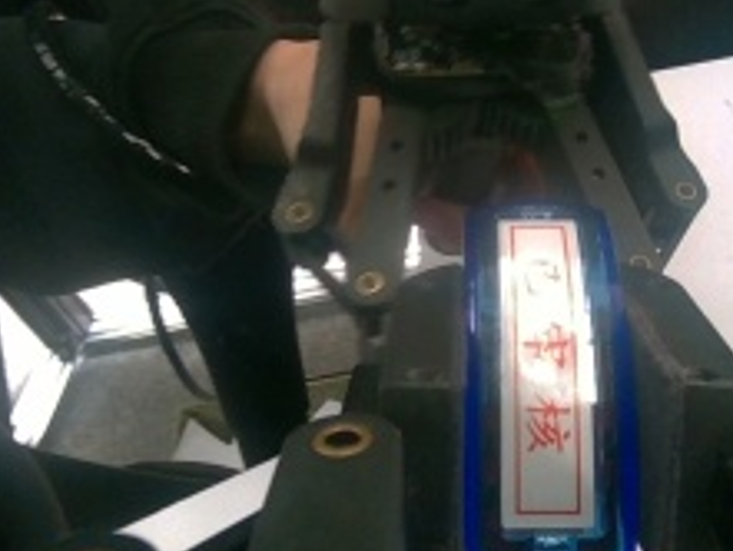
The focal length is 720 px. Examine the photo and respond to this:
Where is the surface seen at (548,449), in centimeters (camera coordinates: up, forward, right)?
(-2.1, 8.3, 2.2)

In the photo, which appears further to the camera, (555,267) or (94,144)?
(94,144)

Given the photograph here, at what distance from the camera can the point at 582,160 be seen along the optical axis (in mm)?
158

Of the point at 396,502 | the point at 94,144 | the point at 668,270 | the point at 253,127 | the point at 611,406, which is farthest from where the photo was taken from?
the point at 668,270

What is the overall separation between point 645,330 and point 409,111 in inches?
4.06

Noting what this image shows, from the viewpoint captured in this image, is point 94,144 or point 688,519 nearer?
point 688,519

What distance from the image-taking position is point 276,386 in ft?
1.713

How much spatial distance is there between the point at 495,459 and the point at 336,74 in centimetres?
11.3

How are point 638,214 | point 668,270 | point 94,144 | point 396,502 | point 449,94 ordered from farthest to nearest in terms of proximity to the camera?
point 668,270 → point 94,144 → point 449,94 → point 638,214 → point 396,502

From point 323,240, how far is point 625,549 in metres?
0.095

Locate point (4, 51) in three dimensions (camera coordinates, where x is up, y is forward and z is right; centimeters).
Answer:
(9.1, 31.8, -14.5)

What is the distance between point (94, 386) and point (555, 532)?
5.236ft

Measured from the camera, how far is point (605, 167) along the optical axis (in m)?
0.158

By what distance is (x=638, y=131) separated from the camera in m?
0.160

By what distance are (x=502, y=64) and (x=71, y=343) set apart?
1608mm

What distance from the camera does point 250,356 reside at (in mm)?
501

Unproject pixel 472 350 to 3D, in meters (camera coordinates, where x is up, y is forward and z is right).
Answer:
(-0.009, 0.090, 0.013)

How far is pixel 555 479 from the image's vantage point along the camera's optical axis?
82 millimetres

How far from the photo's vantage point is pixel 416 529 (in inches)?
3.12

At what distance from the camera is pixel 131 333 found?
161.2cm

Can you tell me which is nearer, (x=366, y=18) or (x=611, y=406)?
(x=611, y=406)

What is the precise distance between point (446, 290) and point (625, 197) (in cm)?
7.4

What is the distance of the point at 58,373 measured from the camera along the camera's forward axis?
1597 mm
